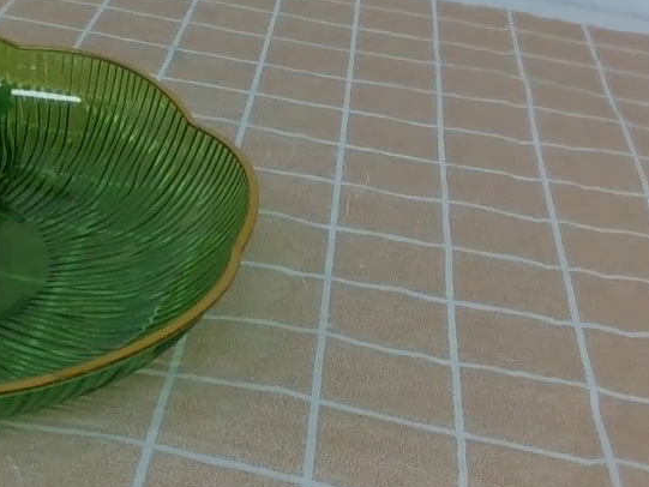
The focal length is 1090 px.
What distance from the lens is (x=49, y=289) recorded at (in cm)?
38.2

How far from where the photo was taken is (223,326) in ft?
1.26

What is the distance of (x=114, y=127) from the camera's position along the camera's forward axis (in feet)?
1.43

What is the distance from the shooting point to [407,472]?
33.6cm

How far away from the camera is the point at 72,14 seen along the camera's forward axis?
60.4 centimetres

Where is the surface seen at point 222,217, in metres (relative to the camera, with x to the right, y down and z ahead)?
(-0.036, -0.009, 0.384)

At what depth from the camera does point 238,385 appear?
1.163 ft

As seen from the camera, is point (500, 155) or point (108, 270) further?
point (500, 155)

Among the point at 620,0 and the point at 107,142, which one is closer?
the point at 107,142

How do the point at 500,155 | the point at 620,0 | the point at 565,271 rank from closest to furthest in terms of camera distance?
the point at 565,271, the point at 500,155, the point at 620,0

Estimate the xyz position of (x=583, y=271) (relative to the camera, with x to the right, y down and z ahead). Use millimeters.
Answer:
(105, 12, 463)

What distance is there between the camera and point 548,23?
72.1 centimetres

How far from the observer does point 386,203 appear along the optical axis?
48.3 cm

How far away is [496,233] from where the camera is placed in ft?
1.57

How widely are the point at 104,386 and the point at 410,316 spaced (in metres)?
0.12

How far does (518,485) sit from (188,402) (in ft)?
0.34

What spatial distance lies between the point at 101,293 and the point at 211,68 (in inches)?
8.65

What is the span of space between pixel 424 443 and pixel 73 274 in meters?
0.14

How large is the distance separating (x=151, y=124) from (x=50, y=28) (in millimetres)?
187

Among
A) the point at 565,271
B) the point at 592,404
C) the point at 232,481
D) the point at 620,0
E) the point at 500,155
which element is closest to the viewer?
the point at 232,481

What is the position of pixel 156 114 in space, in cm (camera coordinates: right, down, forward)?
(-6.7, -5.1, 43.1)

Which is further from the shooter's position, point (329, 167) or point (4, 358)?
point (329, 167)
